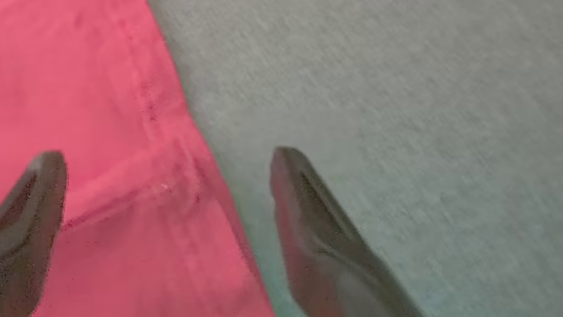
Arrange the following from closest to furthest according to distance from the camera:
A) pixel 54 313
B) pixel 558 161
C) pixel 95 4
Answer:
pixel 54 313, pixel 558 161, pixel 95 4

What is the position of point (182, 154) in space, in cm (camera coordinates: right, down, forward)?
(-3.1, -0.1, 16.2)

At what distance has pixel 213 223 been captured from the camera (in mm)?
154

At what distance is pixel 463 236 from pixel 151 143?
95 mm

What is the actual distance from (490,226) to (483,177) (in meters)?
0.016

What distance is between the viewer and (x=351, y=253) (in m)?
0.086

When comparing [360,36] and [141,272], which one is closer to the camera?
[141,272]

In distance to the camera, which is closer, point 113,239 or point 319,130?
point 113,239

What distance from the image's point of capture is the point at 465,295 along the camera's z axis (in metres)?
0.149

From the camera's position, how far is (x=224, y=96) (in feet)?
0.604

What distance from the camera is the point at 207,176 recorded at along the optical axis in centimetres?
16.3

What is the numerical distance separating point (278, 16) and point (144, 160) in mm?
84

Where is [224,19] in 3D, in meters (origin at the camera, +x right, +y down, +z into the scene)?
(-0.023, -0.055, 0.203)

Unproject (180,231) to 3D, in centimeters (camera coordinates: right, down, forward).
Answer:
(-3.0, 2.2, 15.3)

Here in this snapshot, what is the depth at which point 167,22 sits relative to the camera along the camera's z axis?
201 millimetres

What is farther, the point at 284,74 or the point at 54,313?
the point at 284,74

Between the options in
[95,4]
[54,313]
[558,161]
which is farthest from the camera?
[95,4]

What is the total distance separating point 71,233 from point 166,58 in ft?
0.243

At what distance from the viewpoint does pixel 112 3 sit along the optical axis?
0.646ft

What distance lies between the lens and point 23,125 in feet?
0.561

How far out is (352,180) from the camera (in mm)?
167

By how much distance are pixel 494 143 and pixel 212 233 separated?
0.298 feet

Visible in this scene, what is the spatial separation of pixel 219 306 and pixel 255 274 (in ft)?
0.044
